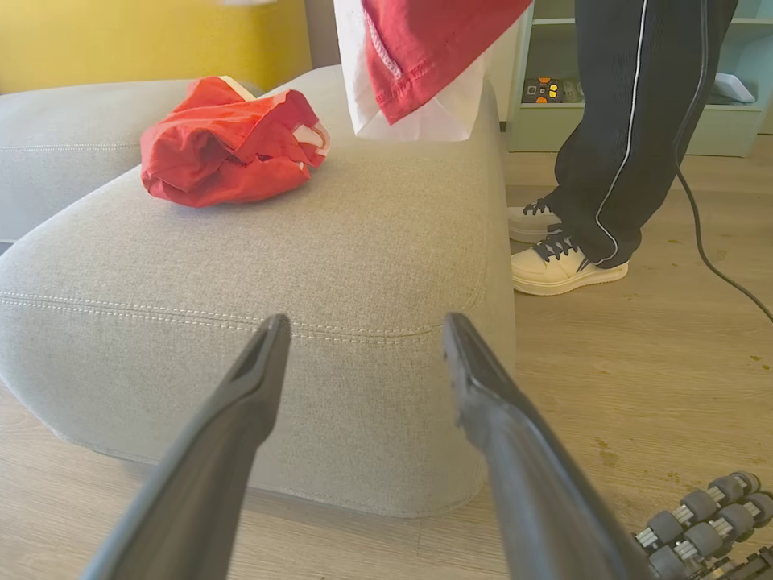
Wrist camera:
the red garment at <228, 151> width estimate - 18cm
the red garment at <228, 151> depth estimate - 37cm
